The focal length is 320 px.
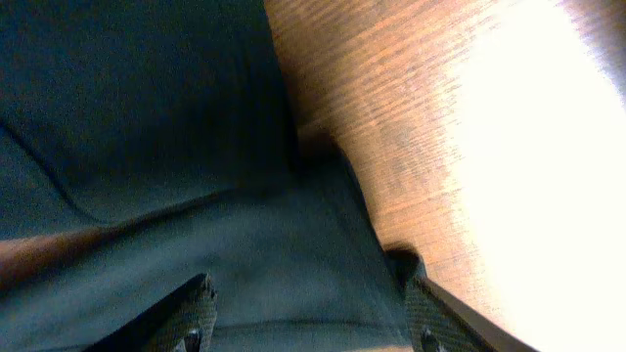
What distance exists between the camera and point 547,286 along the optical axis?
0.117m

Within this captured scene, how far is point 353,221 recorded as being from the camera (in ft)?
0.359

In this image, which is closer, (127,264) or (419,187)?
(419,187)

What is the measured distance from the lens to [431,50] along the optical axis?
8.0 cm

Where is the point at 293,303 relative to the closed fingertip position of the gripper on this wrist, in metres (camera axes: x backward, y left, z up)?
(-0.034, 0.006, -0.017)

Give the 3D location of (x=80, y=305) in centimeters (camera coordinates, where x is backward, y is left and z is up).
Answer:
(-14.2, 10.4, -5.9)

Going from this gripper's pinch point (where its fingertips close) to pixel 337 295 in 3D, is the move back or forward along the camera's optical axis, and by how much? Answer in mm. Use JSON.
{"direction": "forward", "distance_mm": 29}

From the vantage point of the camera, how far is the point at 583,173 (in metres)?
0.092

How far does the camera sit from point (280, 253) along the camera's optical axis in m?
0.118

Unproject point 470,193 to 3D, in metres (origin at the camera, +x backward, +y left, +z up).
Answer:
(-0.101, -0.051, -0.006)

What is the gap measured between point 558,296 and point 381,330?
0.068 m

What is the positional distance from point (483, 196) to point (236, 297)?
10.1 centimetres

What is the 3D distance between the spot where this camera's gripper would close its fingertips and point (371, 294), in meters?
0.039

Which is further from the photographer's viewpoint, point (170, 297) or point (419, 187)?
point (419, 187)

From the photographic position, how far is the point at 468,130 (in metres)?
0.090

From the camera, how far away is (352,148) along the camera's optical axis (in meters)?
0.098

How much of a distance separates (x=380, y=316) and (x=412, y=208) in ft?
0.165

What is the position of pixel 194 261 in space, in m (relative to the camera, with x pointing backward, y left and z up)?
(-0.123, 0.045, -0.034)

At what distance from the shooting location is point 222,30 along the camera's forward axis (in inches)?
3.27

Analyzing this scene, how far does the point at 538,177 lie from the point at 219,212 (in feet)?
0.336

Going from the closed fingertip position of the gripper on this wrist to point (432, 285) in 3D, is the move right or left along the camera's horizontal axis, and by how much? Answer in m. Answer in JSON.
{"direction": "right", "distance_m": 0.033}

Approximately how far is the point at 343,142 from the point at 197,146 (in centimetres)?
4.5

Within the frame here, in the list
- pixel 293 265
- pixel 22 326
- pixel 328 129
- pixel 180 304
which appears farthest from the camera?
pixel 22 326

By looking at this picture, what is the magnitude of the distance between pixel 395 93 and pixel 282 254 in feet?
0.227

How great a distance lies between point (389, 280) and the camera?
0.392 feet

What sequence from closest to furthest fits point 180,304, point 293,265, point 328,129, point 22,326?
point 180,304, point 328,129, point 293,265, point 22,326

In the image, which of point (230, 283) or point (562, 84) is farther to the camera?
point (230, 283)
